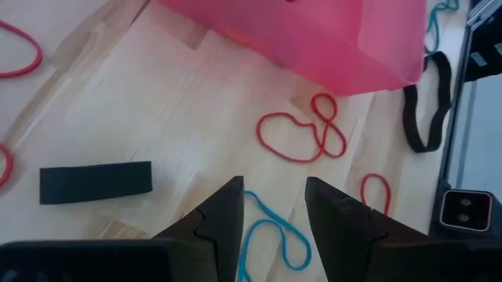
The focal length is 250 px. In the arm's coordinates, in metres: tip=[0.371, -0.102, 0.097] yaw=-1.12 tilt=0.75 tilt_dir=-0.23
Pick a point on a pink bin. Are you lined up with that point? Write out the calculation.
Pink bin: at (337, 39)
Spot straight below the gripper: (207, 191)
Gap right in the picture ~ 0.060 m
Gap up in the picture ~ 0.099 m
Picture right, in the arm's axes = (cos(yaw), sin(yaw)) = (cos(-1.12), sin(-1.12)) = (0.436, -0.900)
Picture up, in the arm's axes = (-sin(yaw), cos(yaw)) = (0.900, 0.436)
Move = gap right * picture right + gap up * picture up = 0.060 * (0.436, -0.900) + 0.099 * (0.900, 0.436) = (0.115, -0.011) m
Goal = tip + move = (0.371, -0.102) + (0.115, -0.011) = (0.486, -0.113) m
Distance to move = sqrt(0.115**2 + (-0.011)**2) = 0.116 m
Lined up (within 0.02 m)? 0.116 >= 0.02, so no
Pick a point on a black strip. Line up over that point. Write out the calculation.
Black strip: at (440, 59)
Spot straight below the gripper: (207, 191)
Gap right in the picture ~ 0.309 m
Gap up in the picture ~ 0.177 m
Picture right, in the arm's axes = (cos(yaw), sin(yaw)) = (cos(-1.12), sin(-1.12)) = (0.436, -0.900)
Picture up, in the arm's axes = (-sin(yaw), cos(yaw)) = (0.900, 0.436)
Move = gap right * picture right + gap up * picture up = 0.309 * (0.436, -0.900) + 0.177 * (0.900, 0.436) = (0.294, -0.201) m
Goal = tip + move = (0.371, -0.102) + (0.294, -0.201) = (0.665, -0.303) m
Distance to move = sqrt(0.294**2 + (-0.201)**2) = 0.356 m
Lined up before the move (within 0.02 m)? 0.356 >= 0.02, so no
